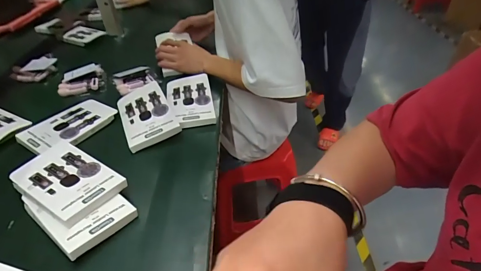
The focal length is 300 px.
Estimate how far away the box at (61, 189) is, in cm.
47.9
